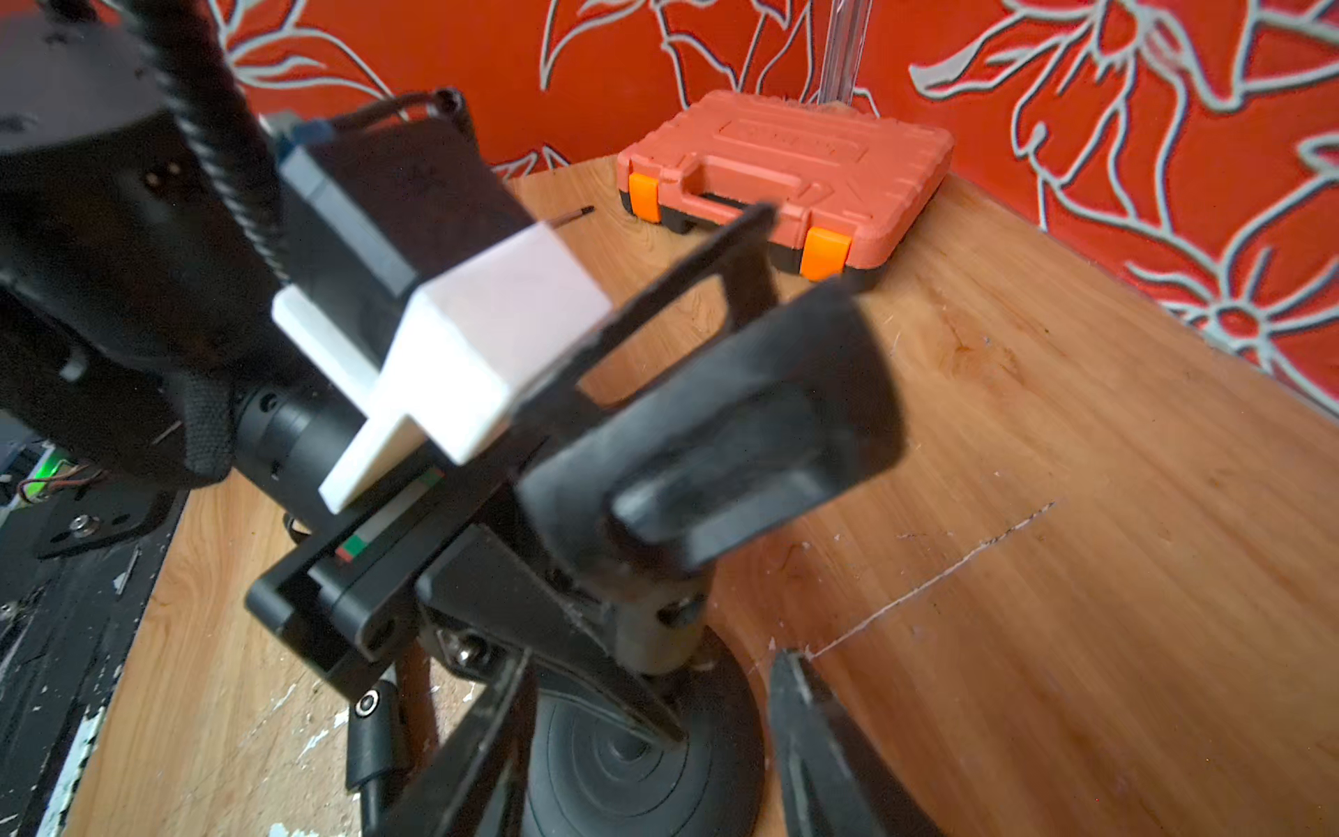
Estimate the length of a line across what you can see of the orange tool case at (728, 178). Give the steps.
Physical size ≈ 27.7 cm
Opposite edges: (618, 159), (920, 211)
Size in pixels = √((920 − 618)² + (211 − 159)²) = 306 px
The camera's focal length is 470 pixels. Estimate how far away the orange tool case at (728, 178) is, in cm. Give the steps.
Distance = focal length × physical size / size in pixels = 470 × 27.7 / 306 = 42.5 cm
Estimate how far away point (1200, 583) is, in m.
0.237
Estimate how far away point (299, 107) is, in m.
0.510
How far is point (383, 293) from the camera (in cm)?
7.1
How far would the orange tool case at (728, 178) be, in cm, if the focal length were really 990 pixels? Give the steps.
Distance = focal length × physical size / size in pixels = 990 × 27.7 / 306 = 89.6 cm
